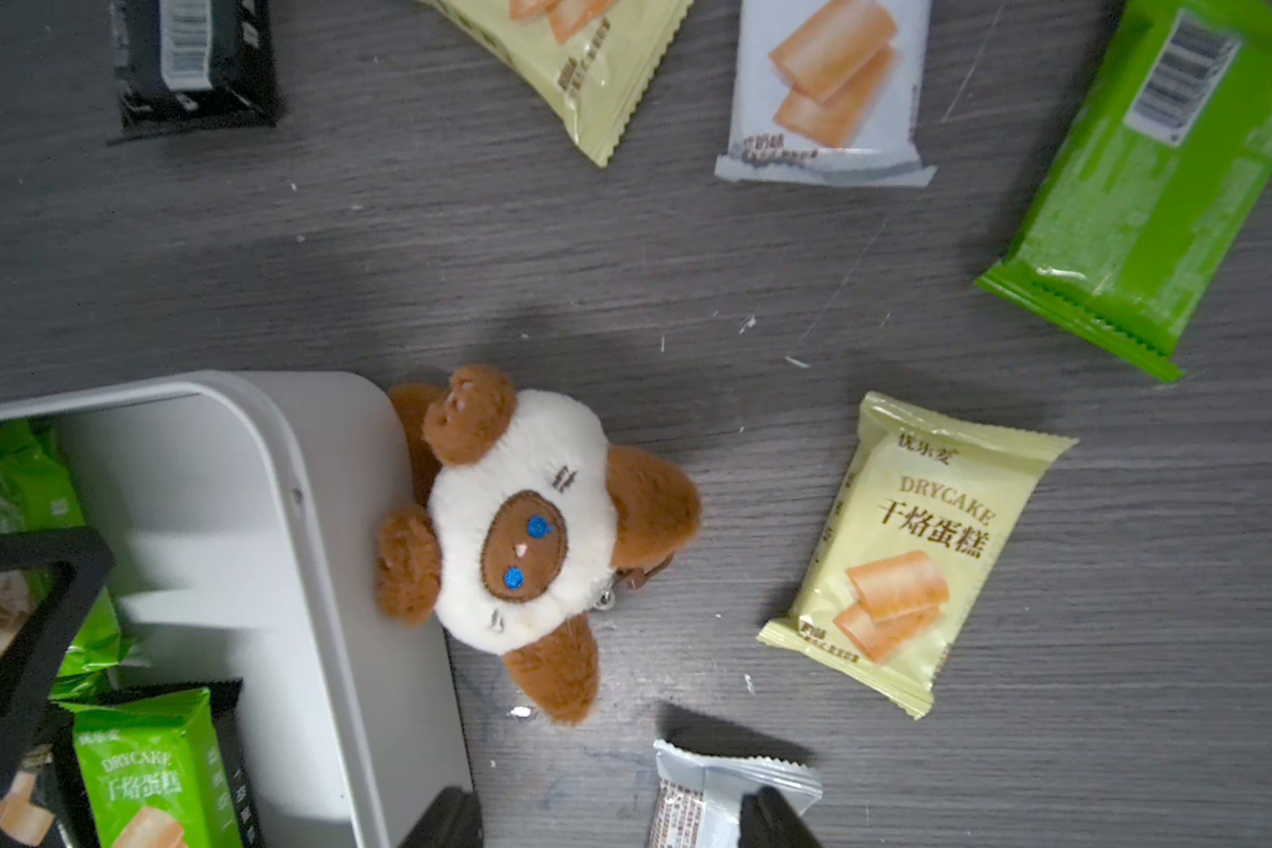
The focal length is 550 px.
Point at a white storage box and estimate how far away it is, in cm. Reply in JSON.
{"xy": [239, 478], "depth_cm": 19.4}
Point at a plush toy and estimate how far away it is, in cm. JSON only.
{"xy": [546, 512], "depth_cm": 14.6}
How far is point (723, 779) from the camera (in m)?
0.183
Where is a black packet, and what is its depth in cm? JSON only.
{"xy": [196, 59], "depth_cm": 15.7}
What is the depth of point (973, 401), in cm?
16.1
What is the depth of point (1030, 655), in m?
0.172
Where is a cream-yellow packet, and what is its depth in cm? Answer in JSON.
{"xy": [941, 478], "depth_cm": 15.4}
